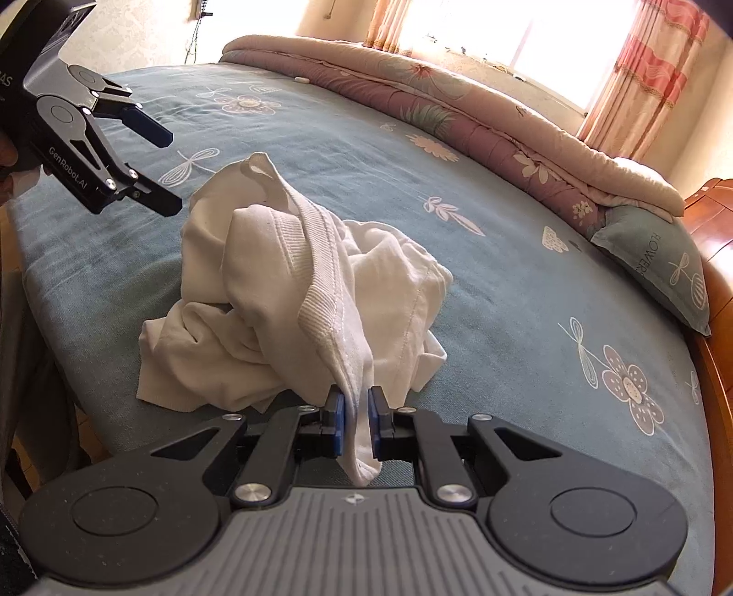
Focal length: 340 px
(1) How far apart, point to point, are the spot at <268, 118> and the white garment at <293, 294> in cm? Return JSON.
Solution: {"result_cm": 63.6}
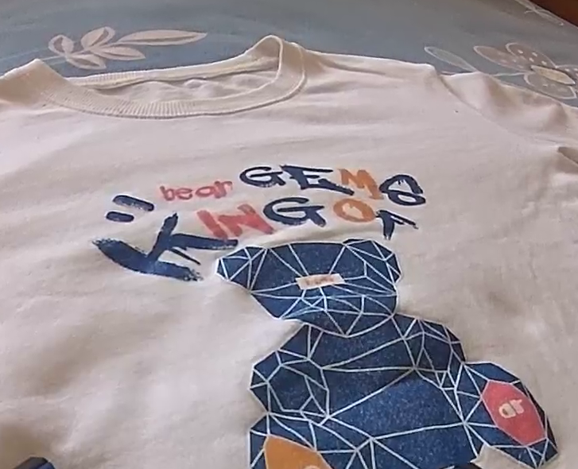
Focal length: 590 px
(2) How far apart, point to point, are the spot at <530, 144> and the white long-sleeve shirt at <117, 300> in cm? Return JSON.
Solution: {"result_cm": 26.5}
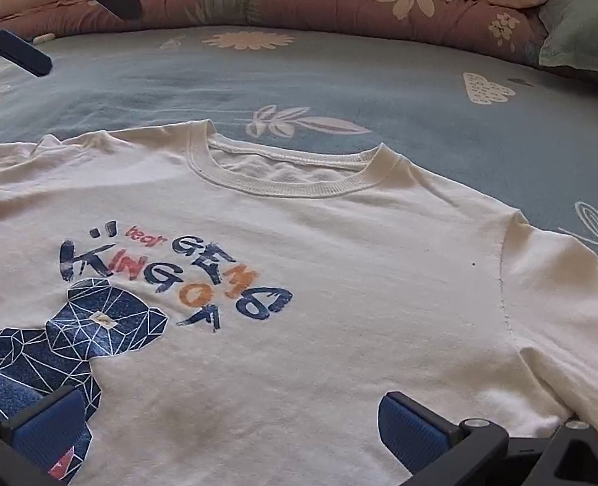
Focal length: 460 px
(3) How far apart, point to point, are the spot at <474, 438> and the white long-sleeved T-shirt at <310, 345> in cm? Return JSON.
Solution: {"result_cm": 12.4}
